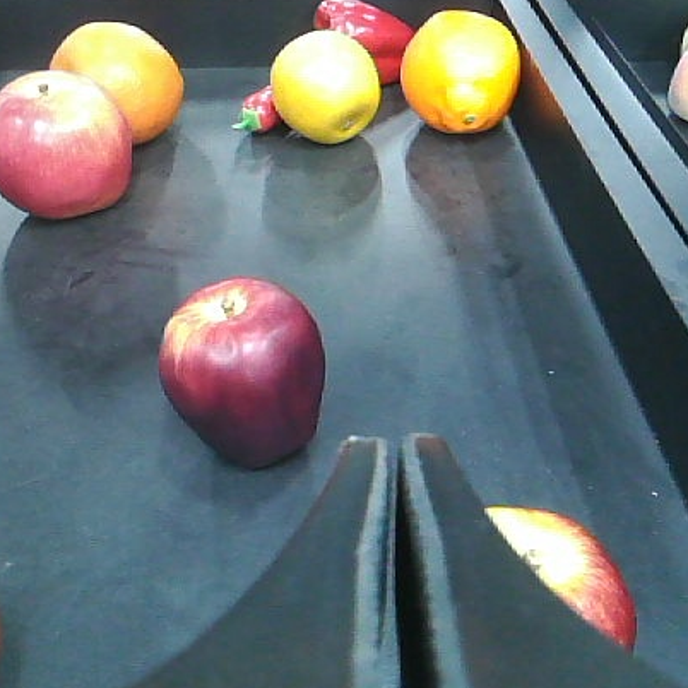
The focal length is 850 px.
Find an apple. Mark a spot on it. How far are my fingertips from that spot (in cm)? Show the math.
Where the fingertips would meet: at (392, 500), depth ~ 12.0 cm
Apple: at (55, 137), depth ~ 52.6 cm
Forward = object depth - fingertip depth = 52.6 - 12.0 = 40.6 cm
Right of the fingertips ~ -20.7 cm
Down from the fingertips ~ -12.4 cm
Total distance = sqrt(forward**2 + right**2 + down**2) = sqrt(40.6**2 + (-20.7)**2 + (-12.4)**2) = 47.2 cm
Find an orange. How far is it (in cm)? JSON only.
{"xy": [112, 52], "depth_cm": 61.3}
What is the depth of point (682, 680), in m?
0.33
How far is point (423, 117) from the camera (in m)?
0.67
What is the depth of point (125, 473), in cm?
40.2
